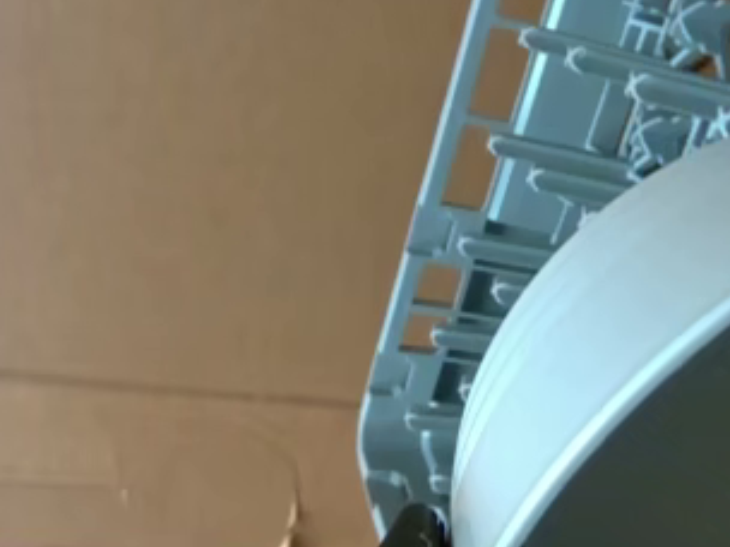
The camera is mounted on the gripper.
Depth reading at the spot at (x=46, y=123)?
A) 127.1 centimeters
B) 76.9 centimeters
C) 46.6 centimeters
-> C)
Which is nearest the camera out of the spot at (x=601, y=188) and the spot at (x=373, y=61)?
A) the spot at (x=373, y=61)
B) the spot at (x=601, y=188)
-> B)
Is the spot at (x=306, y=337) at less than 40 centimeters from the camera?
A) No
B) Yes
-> A)
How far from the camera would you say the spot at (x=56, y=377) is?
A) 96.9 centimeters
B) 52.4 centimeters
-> B)
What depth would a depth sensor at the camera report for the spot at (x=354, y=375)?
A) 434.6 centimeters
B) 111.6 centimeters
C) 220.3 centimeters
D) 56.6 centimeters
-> D)
